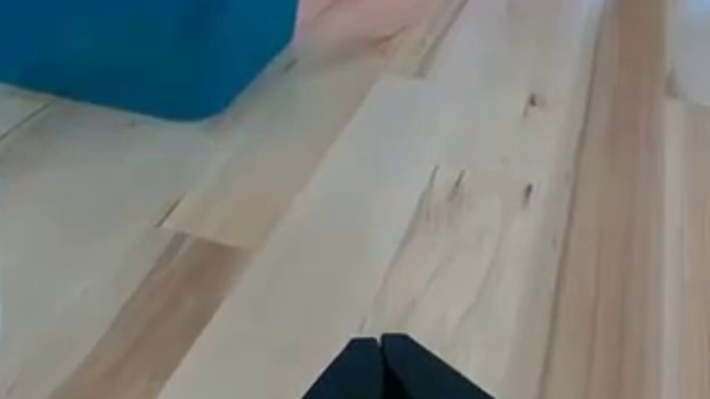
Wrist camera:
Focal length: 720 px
> Estimate, in the real 3D scene, the distance from the spot at x=660, y=181 to the spot at x=331, y=263. (Unit: centimetres)
Close to 14.2 centimeters.
> Estimate, in the real 3D scene, the distance from the spot at x=592, y=294 to the spot at x=20, y=14. (Unit: centimetres)
Close to 25.2 centimeters.
> Estimate, in the real 3D scene, the distance from the spot at x=179, y=261 to the spot at x=523, y=25. (Unit: centimetres)
Close to 26.4 centimeters.
> The spot at x=179, y=261 is how far from the camera (centimetres)?
23.5 centimeters, roughly.
